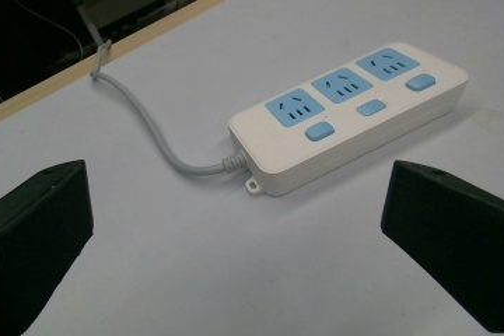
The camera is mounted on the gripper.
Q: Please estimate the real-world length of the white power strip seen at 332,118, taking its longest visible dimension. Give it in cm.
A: about 16.6 cm
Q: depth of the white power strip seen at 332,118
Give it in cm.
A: about 21.6 cm
